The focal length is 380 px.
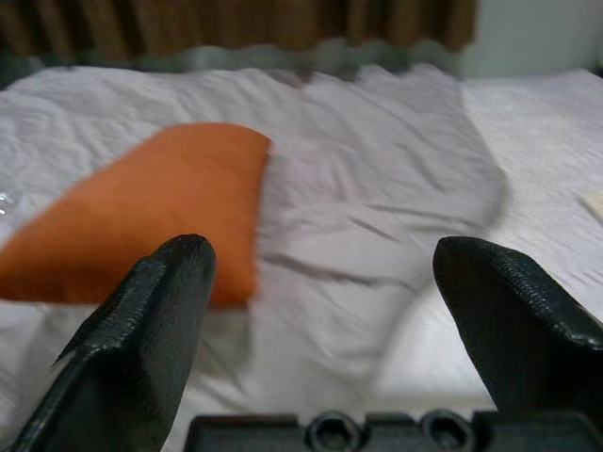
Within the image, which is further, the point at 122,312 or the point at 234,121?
the point at 234,121

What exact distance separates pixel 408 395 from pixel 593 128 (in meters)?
0.754

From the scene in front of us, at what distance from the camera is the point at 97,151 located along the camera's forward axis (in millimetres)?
758

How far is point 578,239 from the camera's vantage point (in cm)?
52.0

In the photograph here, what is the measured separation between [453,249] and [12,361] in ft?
1.606

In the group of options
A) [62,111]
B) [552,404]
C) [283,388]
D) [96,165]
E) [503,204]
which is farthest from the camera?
[62,111]

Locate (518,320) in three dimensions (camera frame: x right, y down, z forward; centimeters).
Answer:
(3.9, 1.8, 6.9)

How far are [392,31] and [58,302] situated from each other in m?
0.965

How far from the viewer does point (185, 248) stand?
8.9 centimetres

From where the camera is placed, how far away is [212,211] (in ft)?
1.166

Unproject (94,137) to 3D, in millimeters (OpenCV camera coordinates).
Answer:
(-437, -180, 800)

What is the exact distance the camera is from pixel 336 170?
2.128ft

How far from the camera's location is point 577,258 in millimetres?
490

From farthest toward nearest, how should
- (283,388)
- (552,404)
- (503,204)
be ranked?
(503,204), (283,388), (552,404)

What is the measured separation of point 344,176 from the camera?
63.0cm

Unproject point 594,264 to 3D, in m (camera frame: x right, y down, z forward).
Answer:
(0.369, 0.051, 0.479)

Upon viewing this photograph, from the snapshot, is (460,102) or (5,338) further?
(460,102)

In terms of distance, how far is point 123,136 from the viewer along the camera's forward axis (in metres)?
0.808

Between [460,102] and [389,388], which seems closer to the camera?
[389,388]

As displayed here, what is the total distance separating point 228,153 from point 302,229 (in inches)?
5.63

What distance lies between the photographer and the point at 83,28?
1.047 metres

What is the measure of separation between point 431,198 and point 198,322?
510 mm

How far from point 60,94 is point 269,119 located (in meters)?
0.575
